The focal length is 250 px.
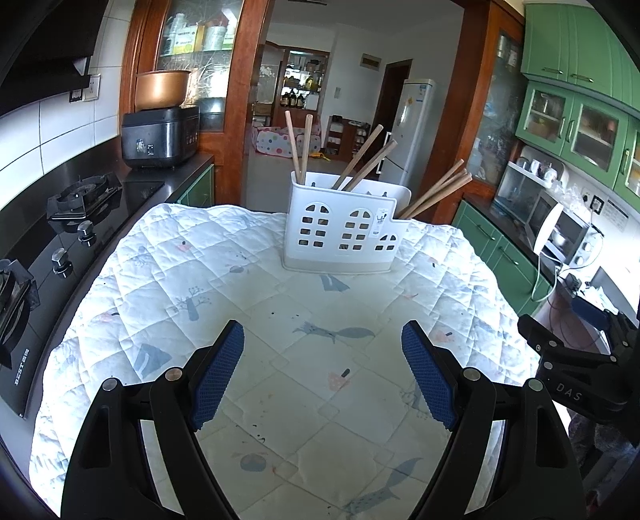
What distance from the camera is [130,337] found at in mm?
223

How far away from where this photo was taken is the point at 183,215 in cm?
45.2

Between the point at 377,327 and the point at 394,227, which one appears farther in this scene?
the point at 394,227

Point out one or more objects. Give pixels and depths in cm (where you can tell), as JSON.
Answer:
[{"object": "black gas hob", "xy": [60, 224]}, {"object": "quilted cloth", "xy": [280, 320], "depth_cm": 30.6}, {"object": "rice cooker", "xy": [160, 136], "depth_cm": 63.5}, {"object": "white plastic utensil holder", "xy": [344, 228], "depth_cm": 35.5}]

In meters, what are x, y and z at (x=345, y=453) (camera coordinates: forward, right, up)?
(0.182, 0.022, -0.187)

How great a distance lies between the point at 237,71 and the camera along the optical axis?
0.758 meters

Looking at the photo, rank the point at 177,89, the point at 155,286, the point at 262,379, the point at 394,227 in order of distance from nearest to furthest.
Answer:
the point at 262,379
the point at 155,286
the point at 394,227
the point at 177,89

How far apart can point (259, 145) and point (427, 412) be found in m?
4.078

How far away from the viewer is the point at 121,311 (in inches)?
9.64

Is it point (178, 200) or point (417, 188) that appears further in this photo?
point (417, 188)

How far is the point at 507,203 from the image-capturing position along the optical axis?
1172 millimetres

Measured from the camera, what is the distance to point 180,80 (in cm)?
59.0

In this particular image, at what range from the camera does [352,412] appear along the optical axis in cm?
22.1

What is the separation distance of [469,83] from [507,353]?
4.436 feet

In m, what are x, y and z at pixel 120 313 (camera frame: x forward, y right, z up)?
(0.243, -0.271, -0.073)

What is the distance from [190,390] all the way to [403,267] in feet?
1.437

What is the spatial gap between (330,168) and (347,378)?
3.674 m

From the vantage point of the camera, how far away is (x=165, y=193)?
0.583 m
